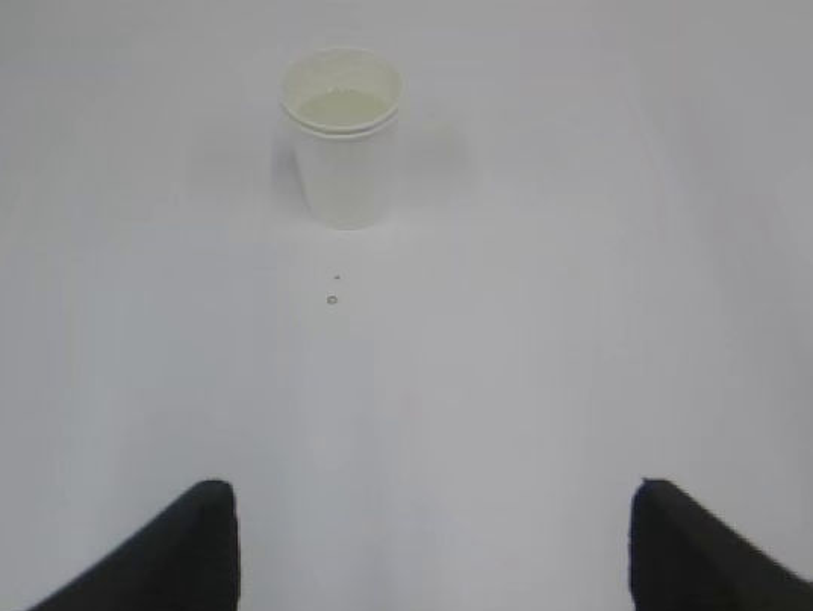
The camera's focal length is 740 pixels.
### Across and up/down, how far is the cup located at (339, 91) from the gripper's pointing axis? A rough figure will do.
6 centimeters left, 5 centimeters up

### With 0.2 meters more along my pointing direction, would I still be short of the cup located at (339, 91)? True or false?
true

